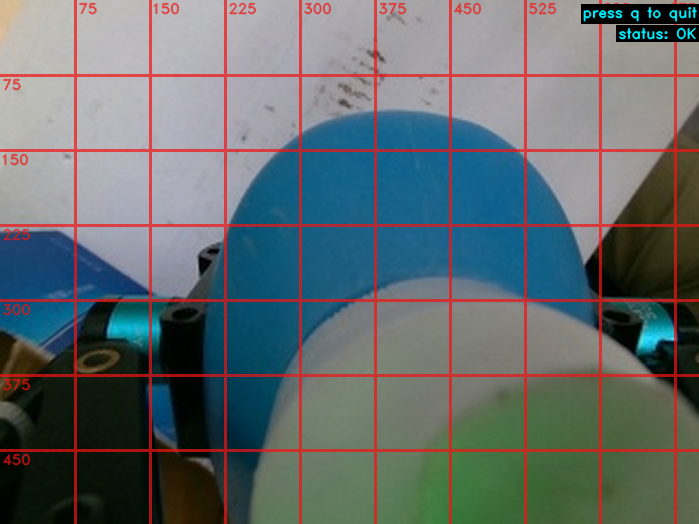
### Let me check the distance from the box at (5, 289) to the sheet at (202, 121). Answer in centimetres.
19.4

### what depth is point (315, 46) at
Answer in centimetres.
37.9

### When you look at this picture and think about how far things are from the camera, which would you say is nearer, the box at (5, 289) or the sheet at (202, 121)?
box

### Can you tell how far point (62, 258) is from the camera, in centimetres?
35.0

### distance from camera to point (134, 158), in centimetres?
38.7

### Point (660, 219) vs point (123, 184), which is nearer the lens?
point (123, 184)

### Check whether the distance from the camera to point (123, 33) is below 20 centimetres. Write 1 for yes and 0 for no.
0

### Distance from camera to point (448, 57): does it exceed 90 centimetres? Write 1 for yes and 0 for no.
0

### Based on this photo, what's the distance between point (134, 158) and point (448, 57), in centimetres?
27.0

